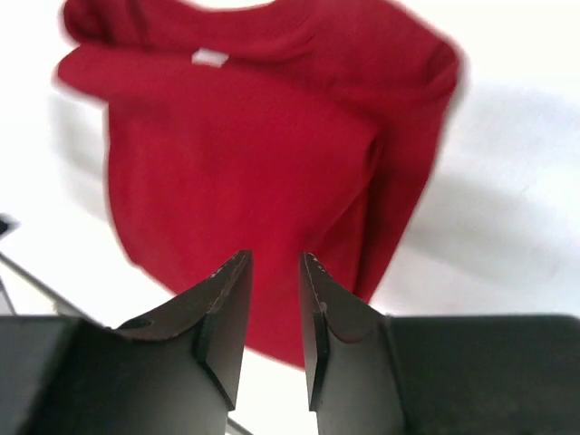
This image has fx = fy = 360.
<question>Camera distance of pixel <385, 235>? No need to be exact. Reply in plain English.</question>
<answer>Pixel <385, 235> lies at roughly 200 millimeters from the camera.</answer>
<question>Report the point-to-point distance between pixel <141, 228> and pixel <450, 25>. No need to be exact. Reply in plain English.</question>
<answer>Measured point to point, pixel <141, 228> and pixel <450, 25> are 256 millimeters apart.</answer>
<question>Tell me which of pixel <450, 25> and pixel <105, 65> sits nearer to the lens. Reply in plain English.</question>
<answer>Between pixel <105, 65> and pixel <450, 25>, the nearer to the camera turns out to be pixel <450, 25>.</answer>
<question>How far into the scene is pixel <116, 191>, counting from the camera? No need to be exact. Reply in plain English.</question>
<answer>From the look of it, pixel <116, 191> is 296 millimeters from the camera.</answer>
